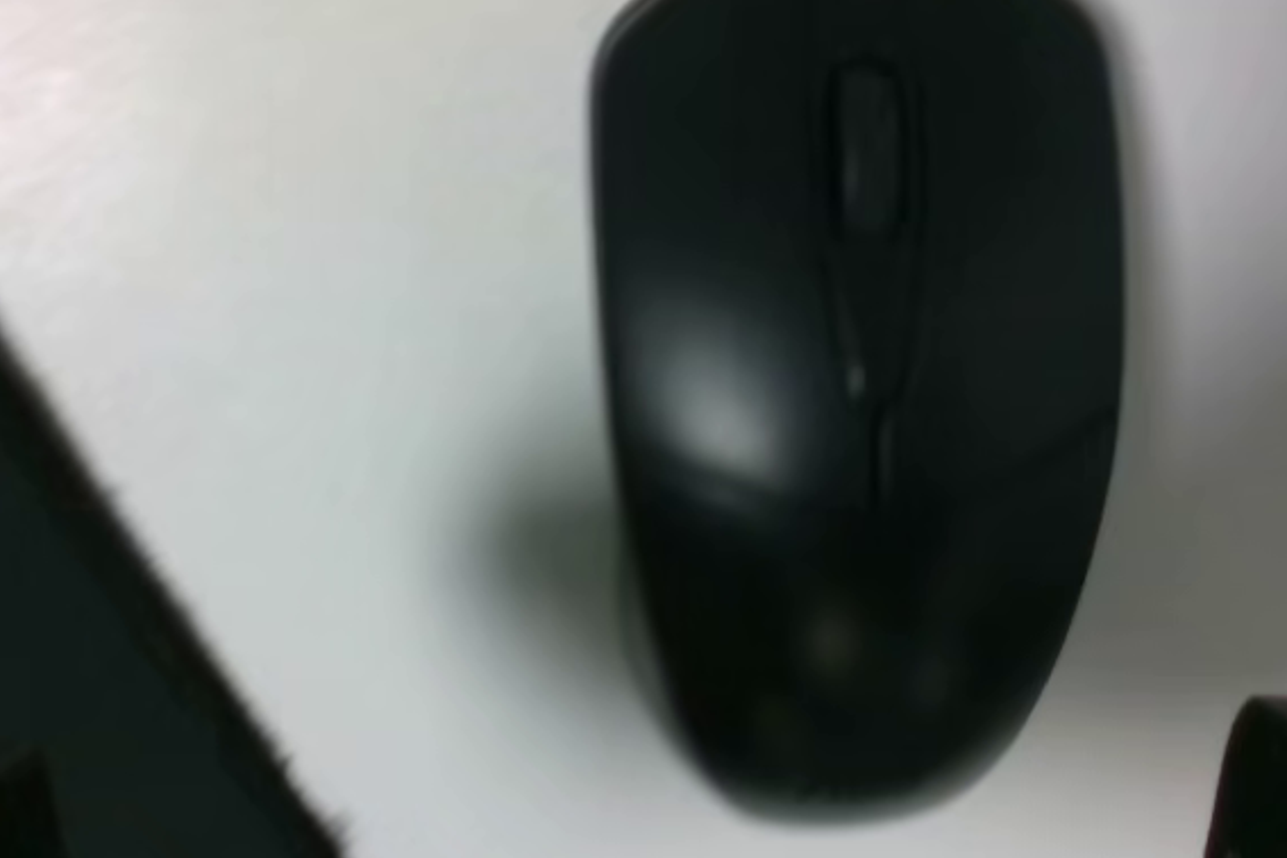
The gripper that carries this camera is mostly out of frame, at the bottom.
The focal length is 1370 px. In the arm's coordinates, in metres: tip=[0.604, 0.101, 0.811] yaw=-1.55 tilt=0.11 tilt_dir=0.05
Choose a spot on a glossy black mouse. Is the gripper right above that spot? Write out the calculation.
Glossy black mouse: pixel (856, 364)
Where the gripper would land: (610, 560)
Error right in the picture ≈ 0.027 m
Error up in the picture ≈ 0.032 m
Picture right, in the arm's axes = (cos(yaw), sin(yaw)) = (cos(-1.55), sin(-1.55)) = (0.021, -1.000)
Picture up, in the arm's axes = (-sin(yaw), cos(yaw)) = (1.000, 0.021)
Move = error right × picture right + error up × picture up = 0.027 × (0.021, -1.000) + 0.032 × (1.000, 0.021) = (0.033, -0.026) m
New position = tip + move = (0.604, 0.101) + (0.033, -0.026) = (0.637, 0.075) m
Length of the move = √(0.033² + (-0.026)²) = 0.042 m
Lined up (within 0.02 m)? 0.042 ≥ 0.02, so no
